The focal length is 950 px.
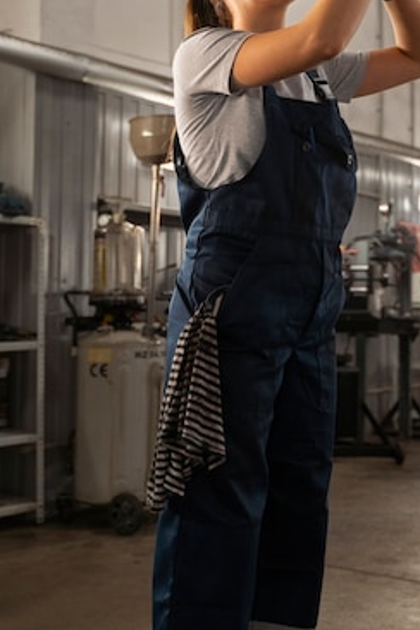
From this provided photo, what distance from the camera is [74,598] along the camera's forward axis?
313cm

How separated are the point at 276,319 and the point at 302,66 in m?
0.43

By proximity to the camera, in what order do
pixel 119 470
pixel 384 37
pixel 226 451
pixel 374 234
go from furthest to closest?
pixel 384 37 → pixel 374 234 → pixel 119 470 → pixel 226 451

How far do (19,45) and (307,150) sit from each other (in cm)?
270

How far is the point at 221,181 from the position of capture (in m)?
1.66

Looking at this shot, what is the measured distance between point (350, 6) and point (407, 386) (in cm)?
495

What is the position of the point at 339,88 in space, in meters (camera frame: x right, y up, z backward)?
(0.26, 0.46, -1.91)

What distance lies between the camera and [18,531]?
4.10 m

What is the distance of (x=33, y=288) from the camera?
420 cm

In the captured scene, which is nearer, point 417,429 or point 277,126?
point 277,126

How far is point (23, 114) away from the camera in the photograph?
171 inches

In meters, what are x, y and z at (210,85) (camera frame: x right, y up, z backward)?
(0.00, 0.40, -1.64)

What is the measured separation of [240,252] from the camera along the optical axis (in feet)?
5.42

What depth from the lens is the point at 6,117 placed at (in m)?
4.42

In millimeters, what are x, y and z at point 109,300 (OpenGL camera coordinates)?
(-455, 67, -4310)

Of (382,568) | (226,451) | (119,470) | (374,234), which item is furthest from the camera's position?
(374,234)

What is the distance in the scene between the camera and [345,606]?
3031 mm

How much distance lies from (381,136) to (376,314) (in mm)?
2034

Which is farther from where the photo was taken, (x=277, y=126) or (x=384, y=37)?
(x=384, y=37)

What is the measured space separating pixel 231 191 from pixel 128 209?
3108 millimetres

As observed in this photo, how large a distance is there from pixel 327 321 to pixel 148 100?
3.41 m

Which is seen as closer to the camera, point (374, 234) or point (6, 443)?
point (6, 443)

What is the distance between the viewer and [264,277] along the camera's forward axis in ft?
5.39
